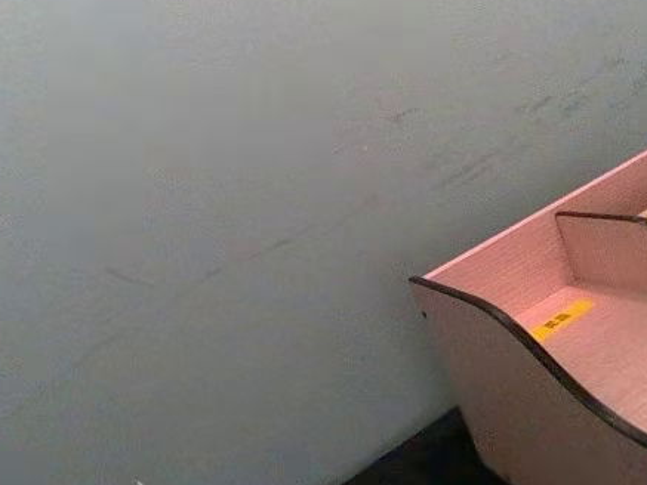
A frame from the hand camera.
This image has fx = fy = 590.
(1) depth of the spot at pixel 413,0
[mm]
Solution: 384 mm, roughly.
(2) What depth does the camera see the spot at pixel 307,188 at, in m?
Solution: The spot at pixel 307,188 sits about 0.388 m away.
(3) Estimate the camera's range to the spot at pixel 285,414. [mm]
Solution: It's about 419 mm away.
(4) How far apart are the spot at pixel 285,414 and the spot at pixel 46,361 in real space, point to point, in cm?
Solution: Roughly 16.2 cm in a straight line.
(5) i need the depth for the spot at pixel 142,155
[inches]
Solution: About 13.9 in from the camera.
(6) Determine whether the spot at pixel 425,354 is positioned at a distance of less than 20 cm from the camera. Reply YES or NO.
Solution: NO
